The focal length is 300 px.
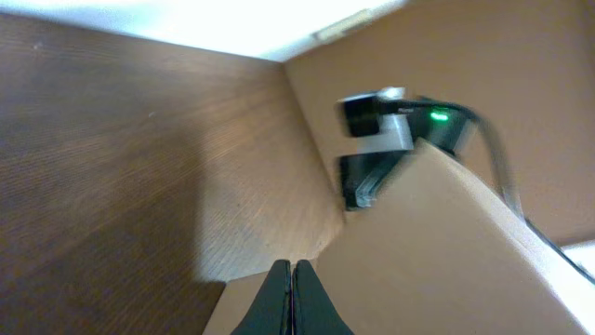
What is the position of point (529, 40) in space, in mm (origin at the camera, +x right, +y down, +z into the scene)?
(573, -317, 739)

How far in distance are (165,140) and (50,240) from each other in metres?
0.138

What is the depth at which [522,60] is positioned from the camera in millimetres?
753

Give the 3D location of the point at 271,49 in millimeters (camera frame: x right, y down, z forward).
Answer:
(-58, -253, 642)

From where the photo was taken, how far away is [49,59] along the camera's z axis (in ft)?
0.667

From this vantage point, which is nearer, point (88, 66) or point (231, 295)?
point (88, 66)

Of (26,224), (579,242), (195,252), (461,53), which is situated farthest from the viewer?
(579,242)

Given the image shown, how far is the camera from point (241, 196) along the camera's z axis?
38.7cm

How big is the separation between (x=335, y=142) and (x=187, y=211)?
2.253 feet

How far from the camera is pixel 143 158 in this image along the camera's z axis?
0.828ft

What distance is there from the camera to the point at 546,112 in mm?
771

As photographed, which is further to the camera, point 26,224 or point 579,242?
point 579,242

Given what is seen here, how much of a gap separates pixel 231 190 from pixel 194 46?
205mm

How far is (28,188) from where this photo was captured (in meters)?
0.165

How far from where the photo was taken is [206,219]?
30.5 cm

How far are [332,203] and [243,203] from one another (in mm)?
519

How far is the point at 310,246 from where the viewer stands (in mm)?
570
